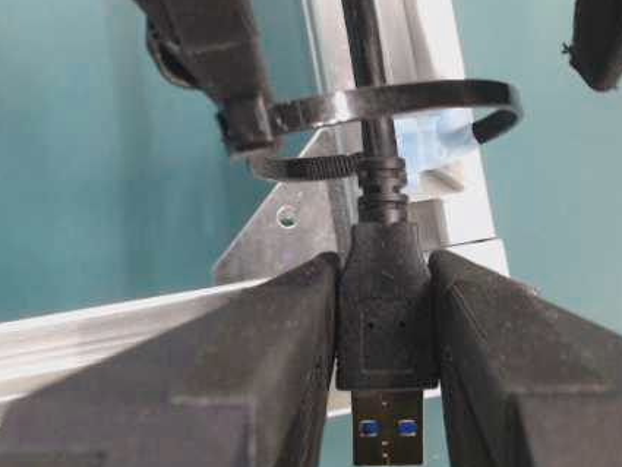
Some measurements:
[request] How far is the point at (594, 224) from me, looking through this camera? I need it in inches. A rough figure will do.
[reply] 9 in.
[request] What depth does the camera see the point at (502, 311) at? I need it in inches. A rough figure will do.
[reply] 4 in.
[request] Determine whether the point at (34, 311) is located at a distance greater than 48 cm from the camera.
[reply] No.
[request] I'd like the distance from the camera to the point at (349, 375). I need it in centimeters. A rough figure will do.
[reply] 13 cm.
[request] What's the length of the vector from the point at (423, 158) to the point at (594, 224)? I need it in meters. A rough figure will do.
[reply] 0.06 m.
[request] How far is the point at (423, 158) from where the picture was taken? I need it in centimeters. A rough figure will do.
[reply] 19 cm.
